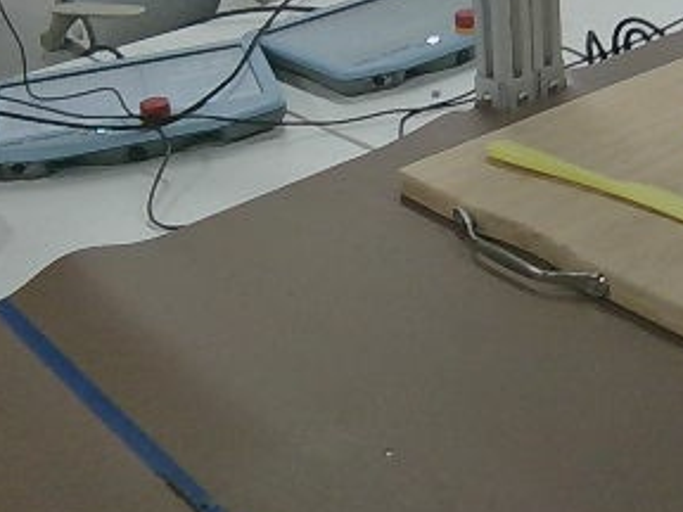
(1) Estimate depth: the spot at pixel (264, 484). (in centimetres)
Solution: about 47.4 centimeters
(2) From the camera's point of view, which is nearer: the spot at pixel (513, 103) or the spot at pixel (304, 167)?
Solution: the spot at pixel (513, 103)
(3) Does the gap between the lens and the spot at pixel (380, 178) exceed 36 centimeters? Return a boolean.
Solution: true
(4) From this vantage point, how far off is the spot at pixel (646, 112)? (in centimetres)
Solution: about 72.2 centimeters
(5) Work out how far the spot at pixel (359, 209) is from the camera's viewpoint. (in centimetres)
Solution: about 68.4 centimeters
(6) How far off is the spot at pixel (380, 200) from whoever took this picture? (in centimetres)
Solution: about 69.0 centimeters
